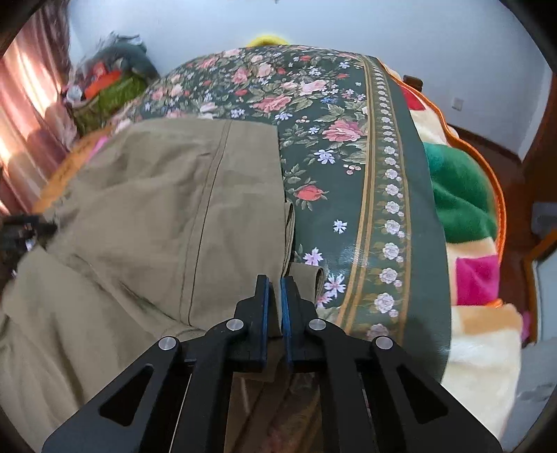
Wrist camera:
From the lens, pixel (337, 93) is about 27.6cm away.
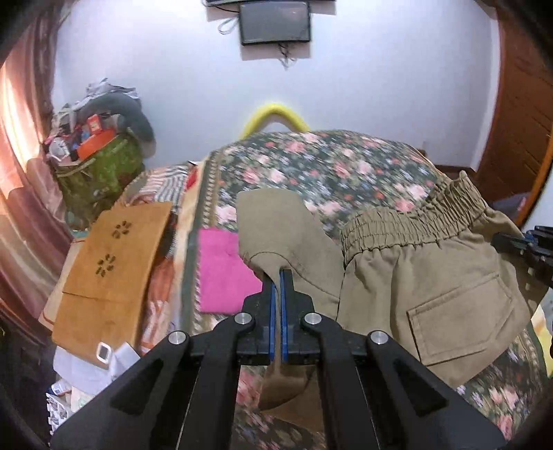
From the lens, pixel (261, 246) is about 12.9cm away.
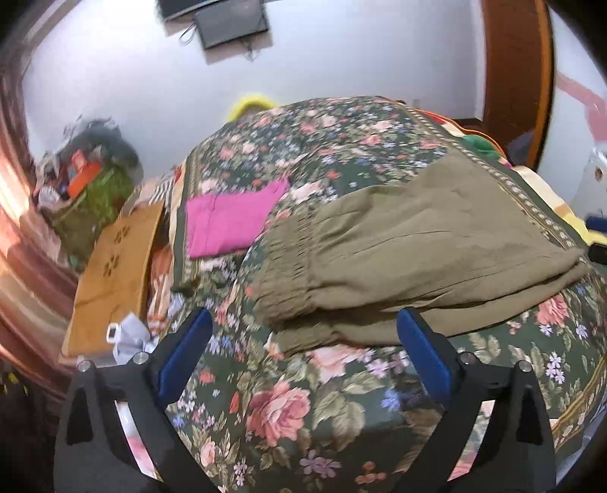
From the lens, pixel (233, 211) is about 48.7cm away.
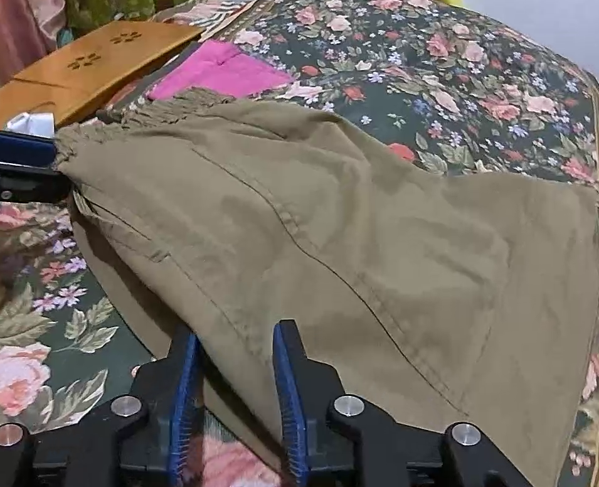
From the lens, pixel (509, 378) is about 18.3cm away.
